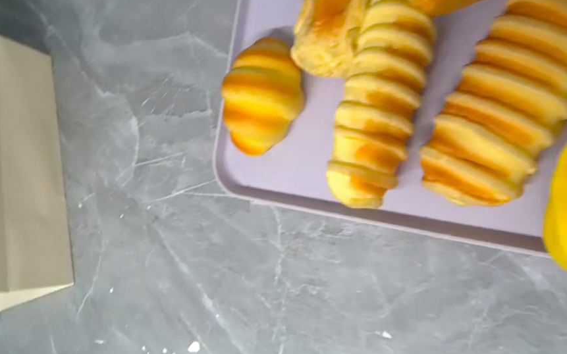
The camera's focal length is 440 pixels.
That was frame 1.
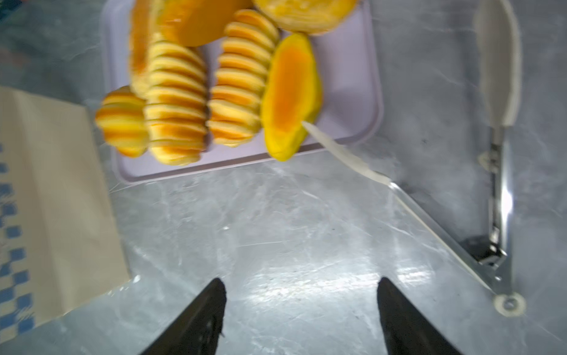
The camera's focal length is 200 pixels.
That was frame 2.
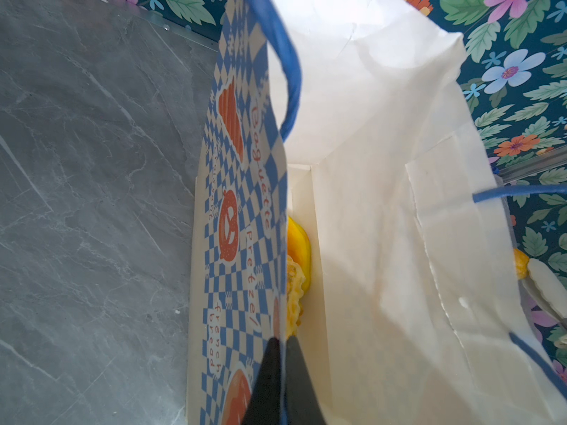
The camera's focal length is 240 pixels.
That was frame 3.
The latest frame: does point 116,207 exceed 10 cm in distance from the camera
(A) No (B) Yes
(B) Yes
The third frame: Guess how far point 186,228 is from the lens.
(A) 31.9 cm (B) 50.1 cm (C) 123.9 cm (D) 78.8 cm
(A) 31.9 cm
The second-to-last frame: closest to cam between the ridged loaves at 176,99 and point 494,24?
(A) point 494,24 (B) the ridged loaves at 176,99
(A) point 494,24
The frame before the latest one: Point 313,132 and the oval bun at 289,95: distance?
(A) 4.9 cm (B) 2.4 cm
(A) 4.9 cm
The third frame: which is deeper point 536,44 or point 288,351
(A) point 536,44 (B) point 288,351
(A) point 536,44
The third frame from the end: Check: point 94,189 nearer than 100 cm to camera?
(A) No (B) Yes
(B) Yes
